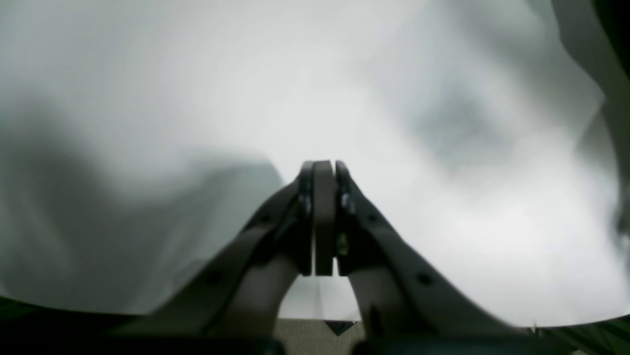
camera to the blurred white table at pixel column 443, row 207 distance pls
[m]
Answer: It's 0.15 m away.
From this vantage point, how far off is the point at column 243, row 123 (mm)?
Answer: Around 165 mm.
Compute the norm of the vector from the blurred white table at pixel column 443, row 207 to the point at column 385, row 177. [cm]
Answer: The distance is about 4 cm.
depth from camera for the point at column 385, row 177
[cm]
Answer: Looks like 16 cm.
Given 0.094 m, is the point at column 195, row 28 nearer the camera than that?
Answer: no
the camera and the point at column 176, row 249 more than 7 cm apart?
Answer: yes
